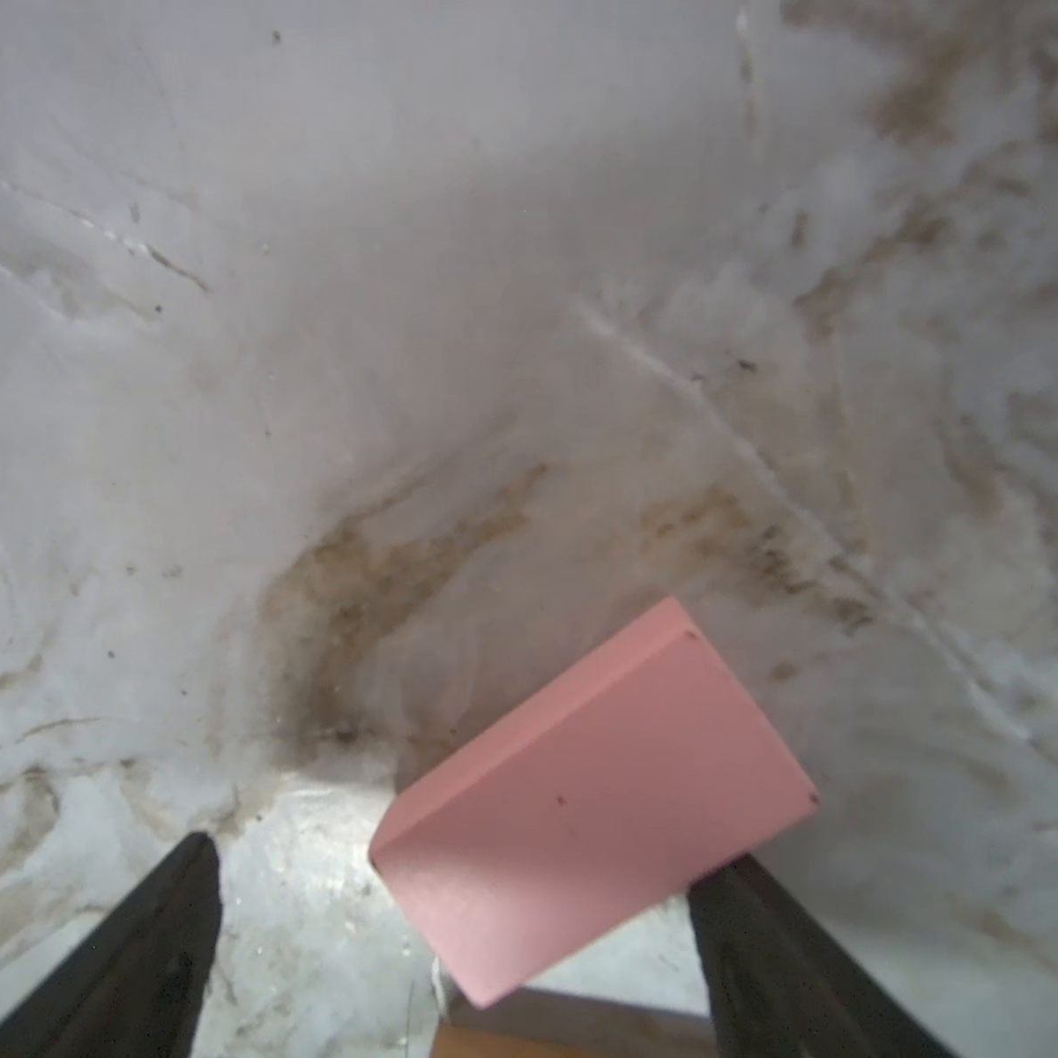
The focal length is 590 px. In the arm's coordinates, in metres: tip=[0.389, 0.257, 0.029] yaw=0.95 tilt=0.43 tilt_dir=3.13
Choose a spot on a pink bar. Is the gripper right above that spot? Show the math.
Pink bar: pixel (593, 805)
Where the gripper would land: (449, 862)
Error right in the image ≈ 0.022 m
Error up in the image ≈ 0.014 m
Image right, in the arm's axes = (cos(yaw), sin(yaw)) = (cos(0.95), sin(0.95)) = (0.582, 0.813)
Image up, in the arm's axes = (-sin(yaw), cos(yaw)) = (-0.813, 0.582)
Move = error right × image right + error up × image up = 0.022 × (0.582, 0.813) + 0.014 × (-0.813, 0.582) = (0.001, 0.026) m
Target = tip + move = (0.389, 0.257) + (0.001, 0.026) = (0.390, 0.283) m
Length of the move = √(0.001² + 0.026²) = 0.026 m
Lined up (within 0.02 m)? 0.026 ≥ 0.02, so no
